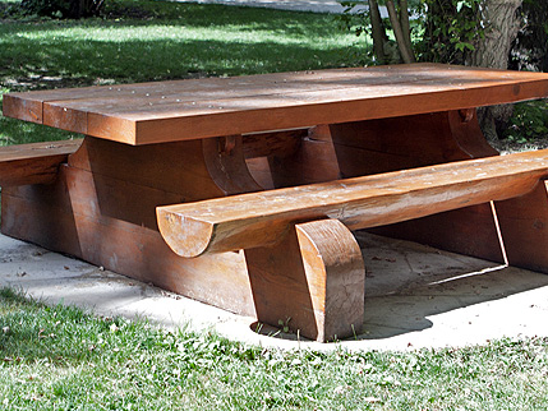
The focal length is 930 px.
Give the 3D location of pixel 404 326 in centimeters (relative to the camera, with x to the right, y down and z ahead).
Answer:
(54, 50, 383)

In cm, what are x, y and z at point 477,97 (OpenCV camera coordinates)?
(103, -55, 471)

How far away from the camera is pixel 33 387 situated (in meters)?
3.08

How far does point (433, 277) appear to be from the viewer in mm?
4588

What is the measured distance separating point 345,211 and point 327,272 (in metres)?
0.35

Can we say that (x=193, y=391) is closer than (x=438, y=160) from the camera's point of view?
Yes

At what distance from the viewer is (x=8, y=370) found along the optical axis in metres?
3.21

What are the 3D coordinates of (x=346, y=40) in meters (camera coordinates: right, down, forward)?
(1.15, -2.60, 14.66)

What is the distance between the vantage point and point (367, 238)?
538 centimetres

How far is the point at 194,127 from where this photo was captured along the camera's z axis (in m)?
3.69

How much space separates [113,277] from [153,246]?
0.31 meters

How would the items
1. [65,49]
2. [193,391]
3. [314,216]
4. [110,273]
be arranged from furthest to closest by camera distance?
[65,49]
[110,273]
[314,216]
[193,391]

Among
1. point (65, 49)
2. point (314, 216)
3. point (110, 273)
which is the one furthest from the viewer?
point (65, 49)

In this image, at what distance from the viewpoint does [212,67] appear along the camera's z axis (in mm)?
11461

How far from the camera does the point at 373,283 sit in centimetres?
449

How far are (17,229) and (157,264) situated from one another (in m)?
1.21

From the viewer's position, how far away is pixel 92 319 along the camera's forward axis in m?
3.72

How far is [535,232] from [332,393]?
6.35 ft

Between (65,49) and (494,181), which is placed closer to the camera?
(494,181)

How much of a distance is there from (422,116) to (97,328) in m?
2.43

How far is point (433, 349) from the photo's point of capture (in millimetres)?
3509

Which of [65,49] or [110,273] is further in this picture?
[65,49]

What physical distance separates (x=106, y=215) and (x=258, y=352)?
1.47m
